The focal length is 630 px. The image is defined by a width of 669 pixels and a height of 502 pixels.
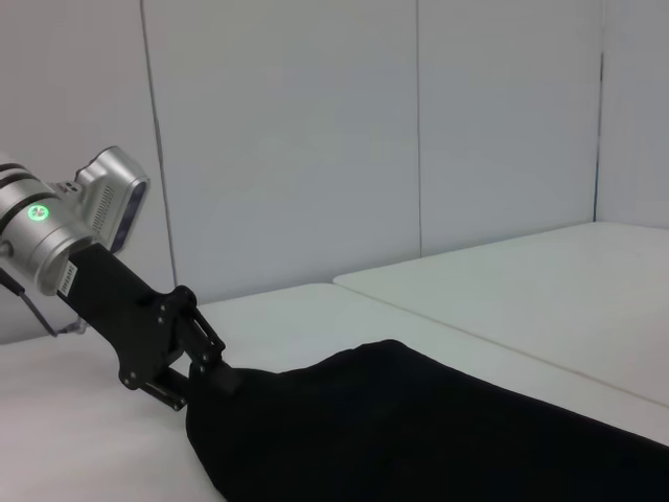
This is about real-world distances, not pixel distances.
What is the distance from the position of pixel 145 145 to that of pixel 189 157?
2.06 inches

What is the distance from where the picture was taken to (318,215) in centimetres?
86.8

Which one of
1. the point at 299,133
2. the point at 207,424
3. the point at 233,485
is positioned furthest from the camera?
the point at 299,133

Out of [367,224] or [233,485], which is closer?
[233,485]

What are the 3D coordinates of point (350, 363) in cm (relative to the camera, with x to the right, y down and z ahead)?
(0.9, 9.8, 56.3)

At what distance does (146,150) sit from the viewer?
72.7 cm

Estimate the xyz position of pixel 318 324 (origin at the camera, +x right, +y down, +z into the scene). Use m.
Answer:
(-0.024, 0.078, 0.688)

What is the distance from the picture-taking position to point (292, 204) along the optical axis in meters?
0.842

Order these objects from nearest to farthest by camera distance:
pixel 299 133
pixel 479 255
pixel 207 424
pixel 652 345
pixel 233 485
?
pixel 233 485 → pixel 207 424 → pixel 652 345 → pixel 299 133 → pixel 479 255

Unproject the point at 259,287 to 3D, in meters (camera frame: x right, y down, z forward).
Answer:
(-0.107, 0.045, 0.838)

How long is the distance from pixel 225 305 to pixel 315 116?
0.896 ft

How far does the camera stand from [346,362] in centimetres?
56.5

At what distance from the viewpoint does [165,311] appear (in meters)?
0.450

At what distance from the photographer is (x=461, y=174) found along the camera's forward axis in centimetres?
99.3

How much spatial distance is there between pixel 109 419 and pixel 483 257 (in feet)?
2.050

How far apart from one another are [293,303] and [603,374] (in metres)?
0.371

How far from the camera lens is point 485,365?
55.7cm

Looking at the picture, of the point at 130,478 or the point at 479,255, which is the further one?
the point at 479,255

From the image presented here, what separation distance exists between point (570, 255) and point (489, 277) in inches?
7.05

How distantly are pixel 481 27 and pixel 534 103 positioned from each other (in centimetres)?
16.7

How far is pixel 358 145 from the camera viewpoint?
879 mm

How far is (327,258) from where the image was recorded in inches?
35.07
